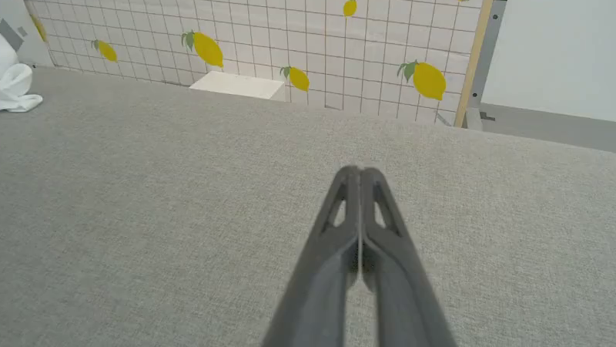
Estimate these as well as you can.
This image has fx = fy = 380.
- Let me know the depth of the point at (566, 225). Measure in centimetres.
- 29.2 cm
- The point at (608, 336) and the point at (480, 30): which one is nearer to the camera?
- the point at (608, 336)
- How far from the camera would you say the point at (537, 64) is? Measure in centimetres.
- 92.4 cm
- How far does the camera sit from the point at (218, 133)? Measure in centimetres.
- 39.6 cm
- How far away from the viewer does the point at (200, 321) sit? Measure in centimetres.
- 23.8 cm
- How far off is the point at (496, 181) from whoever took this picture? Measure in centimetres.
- 33.5 cm
